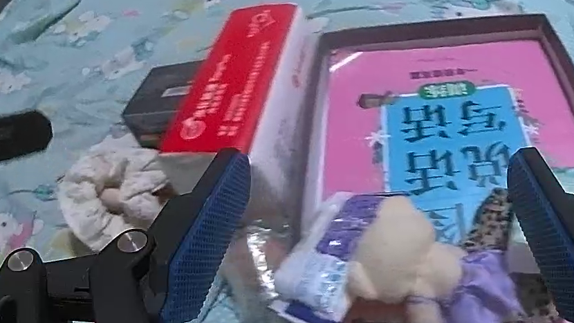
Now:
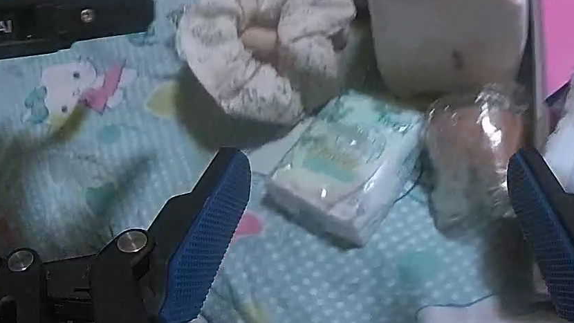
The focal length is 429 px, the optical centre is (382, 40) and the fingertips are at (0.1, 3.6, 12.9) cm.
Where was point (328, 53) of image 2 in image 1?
[154, 205]
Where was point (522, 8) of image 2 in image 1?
[260, 165]
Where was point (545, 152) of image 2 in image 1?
[276, 271]
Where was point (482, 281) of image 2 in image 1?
out of view
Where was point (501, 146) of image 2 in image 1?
[267, 266]
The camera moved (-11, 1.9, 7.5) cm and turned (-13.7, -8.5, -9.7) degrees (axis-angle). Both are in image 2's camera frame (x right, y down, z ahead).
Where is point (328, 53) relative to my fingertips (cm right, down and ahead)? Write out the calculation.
Match in image 1: (154, 205)
Lens distortion: too large to triangulate
Depth by eye ≈ 23.4 cm
Right of the camera = (x − centre x) × depth / focal length = (328 − 382) × 23.4 / 429 = -2.9 cm
Down from the camera = (y − centre y) × depth / focal length = (53 − 40) × 23.4 / 429 = 0.7 cm
Offset = (right, down, depth) − fingertips = (-2.9, 0.7, 23.4) − (0.1, 3.6, 12.9) = (-3.0, -2.9, 10.5) cm
Would the fingertips close on that exact spot? no
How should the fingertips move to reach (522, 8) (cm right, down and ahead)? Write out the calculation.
Match in image 1: (260, 165)
Lens distortion: too large to triangulate
Depth by eye ≈ 18.7 cm
Right of the camera ≈ 6.3 cm
Down from the camera ≈ -1.5 cm
Offset = (right, down, depth) − fingertips = (6.3, -1.5, 18.7) − (0.1, 3.6, 12.9) = (6.2, -5.1, 5.8) cm
Would the fingertips close on that exact spot? no
